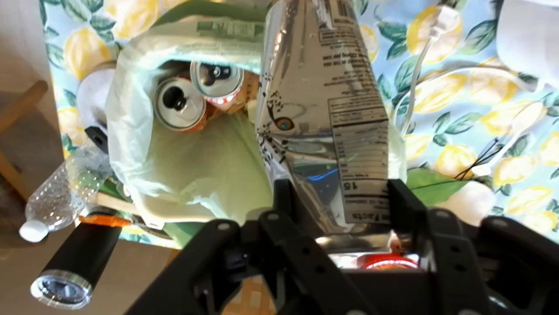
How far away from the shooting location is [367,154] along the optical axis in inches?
6.03

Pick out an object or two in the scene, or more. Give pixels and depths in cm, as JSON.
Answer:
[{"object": "dented silver can", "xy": [322, 100], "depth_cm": 16.1}]

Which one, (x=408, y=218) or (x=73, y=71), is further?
(x=73, y=71)

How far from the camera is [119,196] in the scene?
54.4 cm

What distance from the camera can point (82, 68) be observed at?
47.7 centimetres

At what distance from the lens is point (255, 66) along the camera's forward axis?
0.258 m

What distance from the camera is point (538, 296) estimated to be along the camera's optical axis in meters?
0.101

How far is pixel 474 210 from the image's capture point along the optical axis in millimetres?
619

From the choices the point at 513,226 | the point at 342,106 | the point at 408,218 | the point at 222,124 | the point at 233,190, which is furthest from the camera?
the point at 222,124

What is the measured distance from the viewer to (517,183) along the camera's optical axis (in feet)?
1.948

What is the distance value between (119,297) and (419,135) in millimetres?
1426

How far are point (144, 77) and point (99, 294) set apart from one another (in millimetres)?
1453

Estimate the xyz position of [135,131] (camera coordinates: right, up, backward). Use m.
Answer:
(-0.131, 0.026, -0.287)

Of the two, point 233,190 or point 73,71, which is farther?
point 73,71

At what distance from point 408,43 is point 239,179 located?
300 mm

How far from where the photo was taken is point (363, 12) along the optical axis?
0.425 meters

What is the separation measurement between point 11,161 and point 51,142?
247mm

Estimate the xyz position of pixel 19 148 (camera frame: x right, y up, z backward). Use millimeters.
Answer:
(-1182, 51, -1448)
